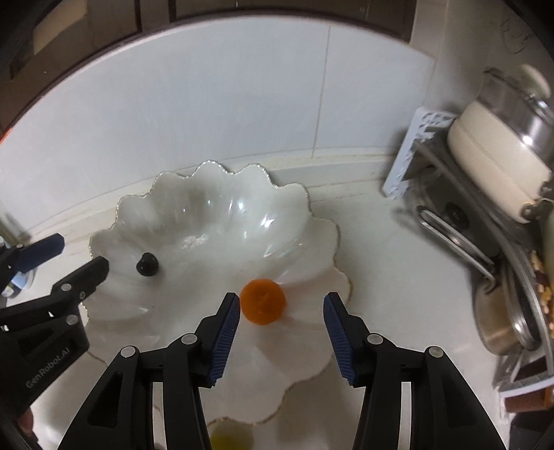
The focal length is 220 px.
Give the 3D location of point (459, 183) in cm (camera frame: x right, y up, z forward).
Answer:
(20.6, 5.1, 18.0)

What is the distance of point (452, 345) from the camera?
18.2cm

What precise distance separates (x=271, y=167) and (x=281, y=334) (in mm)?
216

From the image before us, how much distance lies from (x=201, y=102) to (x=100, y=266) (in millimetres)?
197

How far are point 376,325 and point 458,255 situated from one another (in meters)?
0.210

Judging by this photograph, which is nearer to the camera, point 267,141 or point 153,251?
point 153,251

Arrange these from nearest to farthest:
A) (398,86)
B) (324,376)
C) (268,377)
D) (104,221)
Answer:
(268,377) → (324,376) → (398,86) → (104,221)

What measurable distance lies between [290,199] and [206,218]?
11.4cm

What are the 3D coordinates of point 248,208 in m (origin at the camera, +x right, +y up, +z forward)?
(-0.035, 0.020, 0.268)

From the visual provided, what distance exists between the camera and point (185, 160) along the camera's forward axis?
265 mm

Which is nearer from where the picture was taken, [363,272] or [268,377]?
[268,377]

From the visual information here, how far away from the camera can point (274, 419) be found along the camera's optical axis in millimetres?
150

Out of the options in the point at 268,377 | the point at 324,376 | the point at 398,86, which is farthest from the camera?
the point at 398,86

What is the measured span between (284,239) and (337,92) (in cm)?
20.1

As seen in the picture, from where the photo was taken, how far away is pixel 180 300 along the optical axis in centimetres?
22.0

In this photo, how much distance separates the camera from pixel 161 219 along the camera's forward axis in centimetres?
26.0

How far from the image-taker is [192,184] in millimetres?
265

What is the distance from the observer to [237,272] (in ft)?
0.798

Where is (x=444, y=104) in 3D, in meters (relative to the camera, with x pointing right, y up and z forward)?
(0.297, 0.224, 0.257)

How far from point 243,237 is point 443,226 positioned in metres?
0.255

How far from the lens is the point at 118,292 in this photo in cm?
19.9

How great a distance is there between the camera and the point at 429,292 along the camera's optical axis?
0.233m

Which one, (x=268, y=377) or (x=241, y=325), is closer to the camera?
(x=268, y=377)
